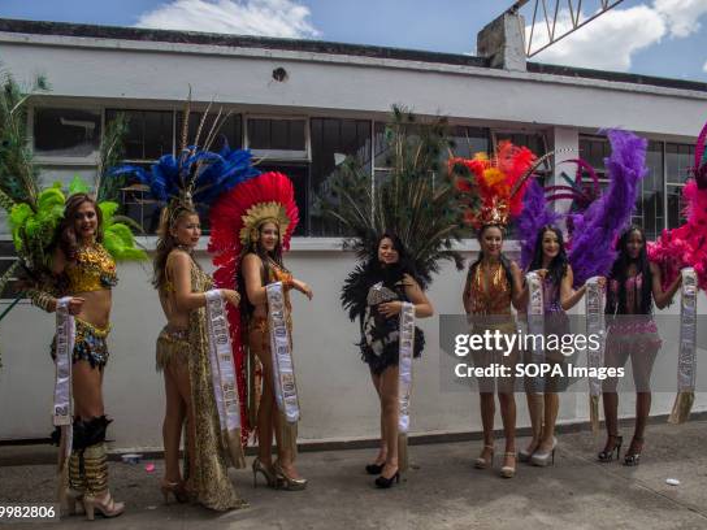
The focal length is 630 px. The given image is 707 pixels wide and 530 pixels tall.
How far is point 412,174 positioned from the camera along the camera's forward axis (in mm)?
4347

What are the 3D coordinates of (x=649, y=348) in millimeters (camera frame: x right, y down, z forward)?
(2217, 628, 4677)

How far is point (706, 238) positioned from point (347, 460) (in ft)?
10.6

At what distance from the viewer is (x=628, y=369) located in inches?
235

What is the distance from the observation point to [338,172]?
4652 mm

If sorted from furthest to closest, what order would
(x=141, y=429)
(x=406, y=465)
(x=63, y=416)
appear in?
1. (x=141, y=429)
2. (x=406, y=465)
3. (x=63, y=416)

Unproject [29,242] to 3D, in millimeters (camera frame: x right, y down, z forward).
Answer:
(-1829, -128, 3601)

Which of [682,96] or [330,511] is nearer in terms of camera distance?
[330,511]

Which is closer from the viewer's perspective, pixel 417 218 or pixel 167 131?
pixel 417 218

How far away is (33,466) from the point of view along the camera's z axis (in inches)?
192

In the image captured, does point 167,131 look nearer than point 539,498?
No

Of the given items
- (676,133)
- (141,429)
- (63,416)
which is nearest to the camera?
(63,416)

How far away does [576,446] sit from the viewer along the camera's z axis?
17.7 ft

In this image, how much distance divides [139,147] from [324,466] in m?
3.24

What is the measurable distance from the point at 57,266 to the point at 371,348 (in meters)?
2.00

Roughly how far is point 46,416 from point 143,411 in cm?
76

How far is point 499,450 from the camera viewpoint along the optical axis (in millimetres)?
5274

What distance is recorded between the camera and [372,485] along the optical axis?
169 inches

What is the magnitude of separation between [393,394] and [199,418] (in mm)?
1279

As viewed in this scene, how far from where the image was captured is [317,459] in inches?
202

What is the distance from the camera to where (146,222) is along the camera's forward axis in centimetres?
574

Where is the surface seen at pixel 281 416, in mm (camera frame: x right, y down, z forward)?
(-444, 934, 3900)

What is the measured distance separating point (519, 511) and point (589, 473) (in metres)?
1.03
